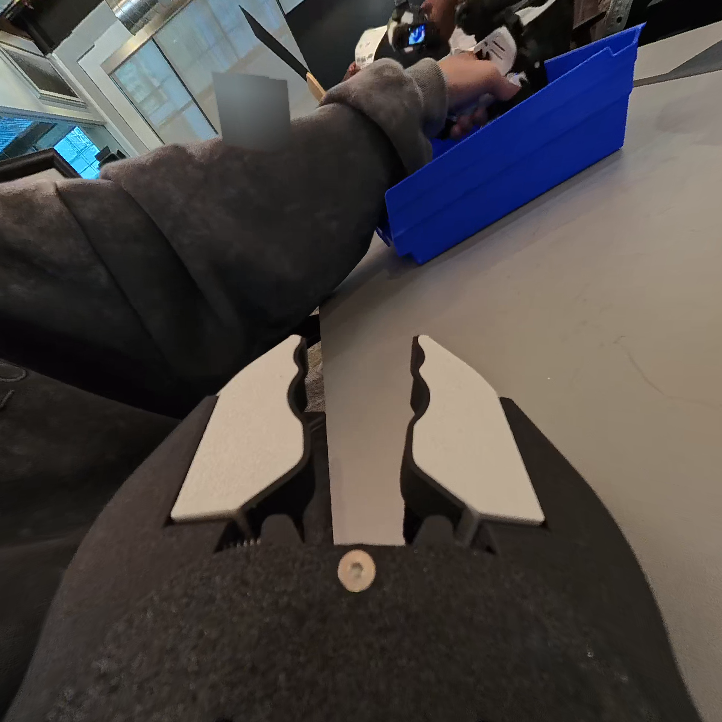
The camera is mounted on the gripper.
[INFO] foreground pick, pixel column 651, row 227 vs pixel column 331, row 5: pixel column 651, row 227
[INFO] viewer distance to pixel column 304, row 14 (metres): 2.8
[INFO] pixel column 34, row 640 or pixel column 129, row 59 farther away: pixel column 129, row 59
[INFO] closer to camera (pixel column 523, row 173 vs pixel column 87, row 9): pixel column 523, row 173
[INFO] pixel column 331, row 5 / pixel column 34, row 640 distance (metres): 4.3
